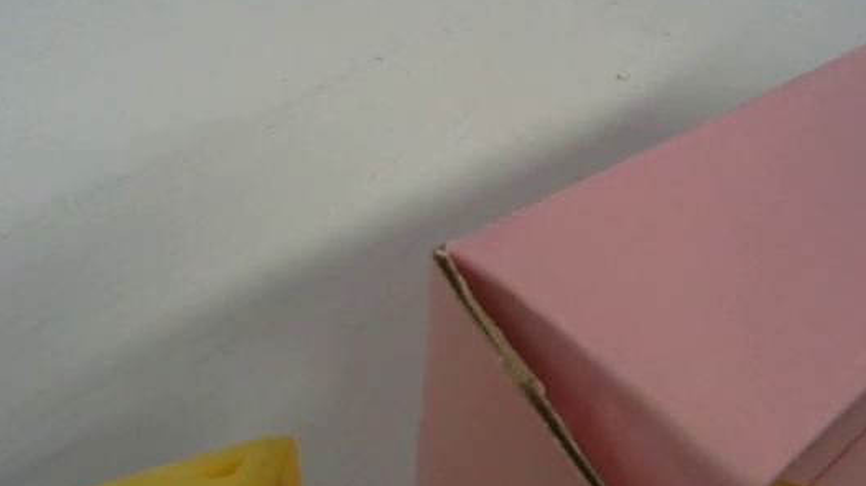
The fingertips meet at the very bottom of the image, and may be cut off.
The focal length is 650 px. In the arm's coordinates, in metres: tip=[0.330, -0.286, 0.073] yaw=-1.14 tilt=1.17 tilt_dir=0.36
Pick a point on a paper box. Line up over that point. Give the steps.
Paper box: at (710, 295)
Where the gripper would land: (454, 468)
Gap right in the picture: about 0.022 m
Gap up in the picture: about 0.005 m
Picture right, in the arm's axes = (cos(yaw), sin(yaw)) = (cos(-1.14), sin(-1.14)) = (0.418, -0.909)
Picture up, in the arm's axes = (-sin(yaw), cos(yaw)) = (0.909, 0.418)
Move = gap right * picture right + gap up * picture up = 0.022 * (0.418, -0.909) + 0.005 * (0.909, 0.418) = (0.014, -0.018) m
Target = tip + move = (0.330, -0.286) + (0.014, -0.018) = (0.344, -0.304) m
Distance to move = sqrt(0.014^2 + (-0.018)^2) = 0.023 m
Lined up before moving (within 0.02 m)? 0.023 >= 0.02, so no
